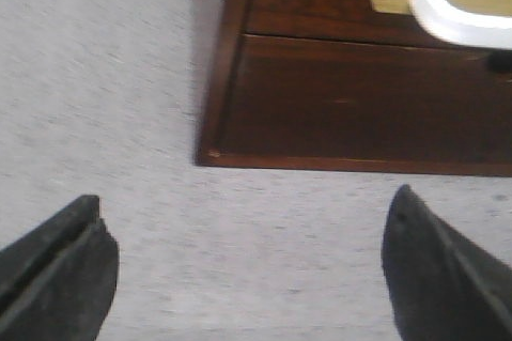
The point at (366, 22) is 13 cm above the floor.
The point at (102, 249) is 18 cm above the floor.
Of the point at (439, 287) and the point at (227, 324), the point at (227, 324) is lower.
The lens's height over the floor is 28 cm.
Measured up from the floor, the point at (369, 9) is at 14 cm.
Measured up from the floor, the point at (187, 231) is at 0 cm.
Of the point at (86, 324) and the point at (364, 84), the point at (364, 84) is lower.
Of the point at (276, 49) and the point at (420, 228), the point at (276, 49) is lower.
